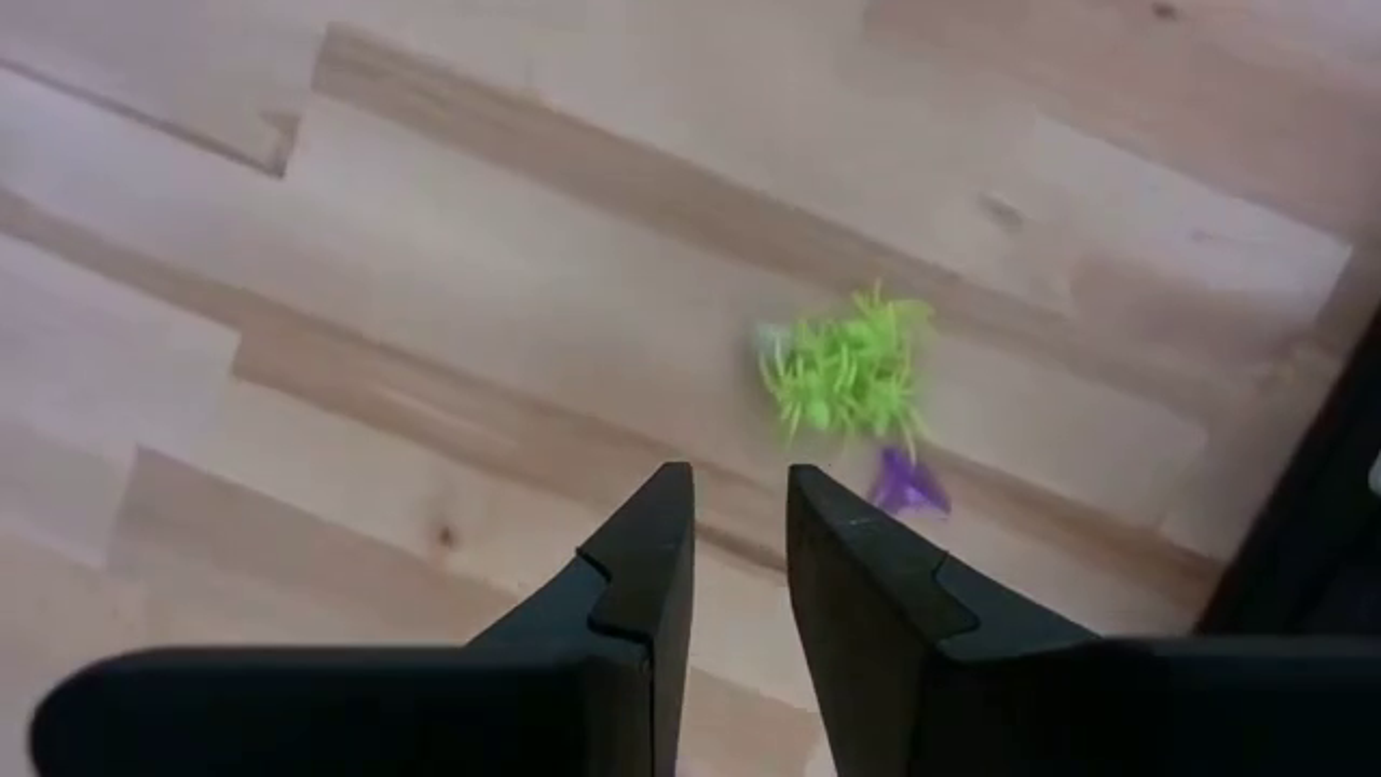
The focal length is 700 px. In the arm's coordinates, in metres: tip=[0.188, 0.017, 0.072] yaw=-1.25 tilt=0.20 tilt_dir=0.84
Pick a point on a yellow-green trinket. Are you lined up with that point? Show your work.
Yellow-green trinket: at (849, 372)
Where the gripper would land: (758, 397)
Offset right in the picture ≈ 0.024 m
Offset up in the picture ≈ 0.008 m
Picture right, in the arm's axes = (cos(yaw), sin(yaw)) = (cos(-1.25), sin(-1.25)) = (0.315, -0.949)
Picture up, in the arm's axes = (-sin(yaw), cos(yaw)) = (0.949, 0.315)
Move = offset right · picture right + offset up · picture up = 0.024 · (0.315, -0.949) + 0.008 · (0.949, 0.315) = (0.015, -0.020) m
Target = tip + move = (0.188, 0.017) + (0.015, -0.020) = (0.203, -0.003) m
Length of the move = √(0.015² + (-0.020)²) = 0.025 m
Lined up (within 0.02 m)? 0.025 ≥ 0.02, so no
